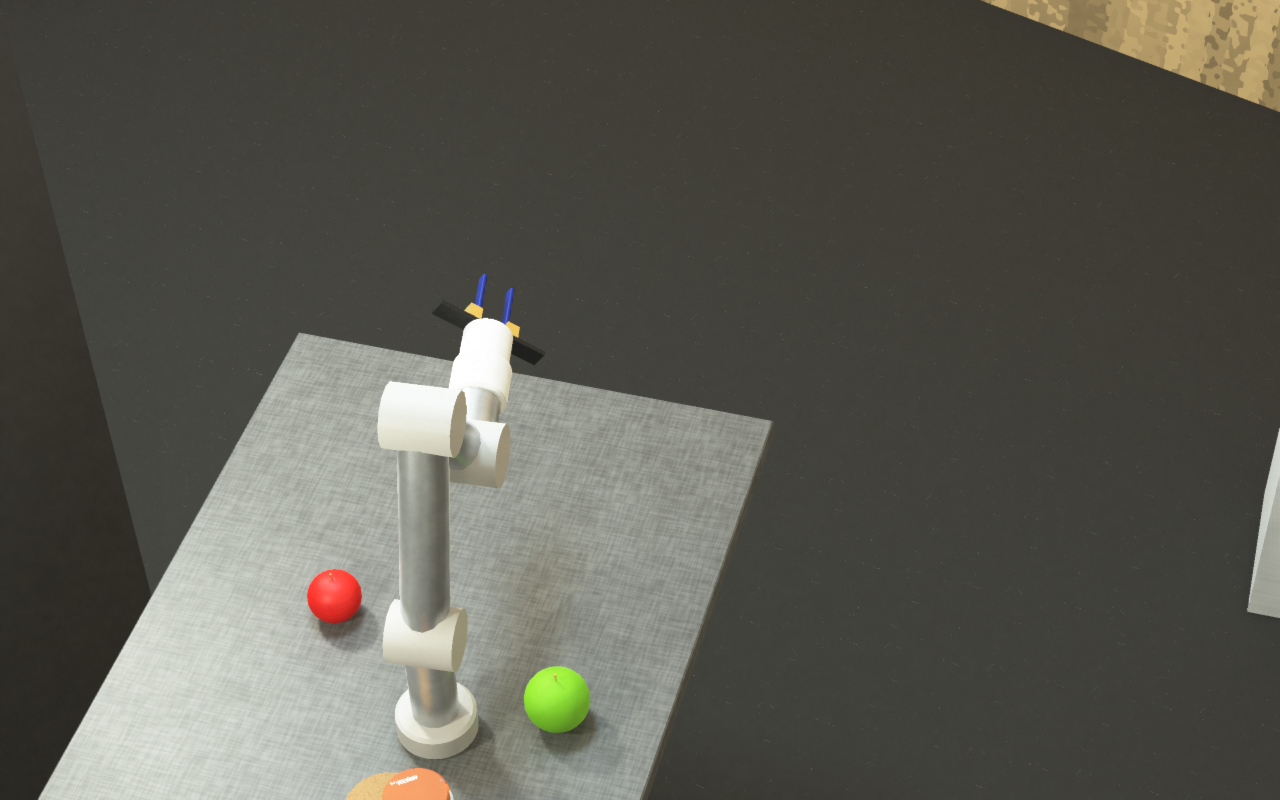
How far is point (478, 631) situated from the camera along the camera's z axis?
2.82 m

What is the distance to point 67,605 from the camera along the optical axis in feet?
11.27

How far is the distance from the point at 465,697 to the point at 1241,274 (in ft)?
7.08

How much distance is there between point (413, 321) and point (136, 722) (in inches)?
65.77

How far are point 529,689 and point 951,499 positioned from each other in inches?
57.29

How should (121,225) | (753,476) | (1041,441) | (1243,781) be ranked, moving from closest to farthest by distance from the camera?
(753,476) → (1243,781) → (1041,441) → (121,225)

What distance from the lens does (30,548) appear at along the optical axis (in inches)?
129.47

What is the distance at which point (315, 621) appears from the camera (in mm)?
2835

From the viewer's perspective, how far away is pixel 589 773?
2671mm

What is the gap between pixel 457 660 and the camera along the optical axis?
2601 mm

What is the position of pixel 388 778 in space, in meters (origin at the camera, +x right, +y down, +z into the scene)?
(-0.277, 0.416, 2.668)

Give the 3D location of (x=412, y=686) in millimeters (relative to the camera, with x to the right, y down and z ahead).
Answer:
(-247, 312, 2637)

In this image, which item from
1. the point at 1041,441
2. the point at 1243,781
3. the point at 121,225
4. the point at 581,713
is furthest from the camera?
the point at 121,225

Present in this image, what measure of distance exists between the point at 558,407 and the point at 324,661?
48.3 cm

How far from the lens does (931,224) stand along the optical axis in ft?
14.68

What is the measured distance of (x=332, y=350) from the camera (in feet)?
10.37

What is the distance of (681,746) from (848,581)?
419mm

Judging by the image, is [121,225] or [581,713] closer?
[581,713]

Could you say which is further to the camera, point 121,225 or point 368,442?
point 121,225

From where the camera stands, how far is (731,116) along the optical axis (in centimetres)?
471.3

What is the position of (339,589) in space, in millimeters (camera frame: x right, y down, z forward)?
(-346, 218, 2796)

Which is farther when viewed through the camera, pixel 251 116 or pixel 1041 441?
pixel 251 116

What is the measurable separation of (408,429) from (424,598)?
0.21m
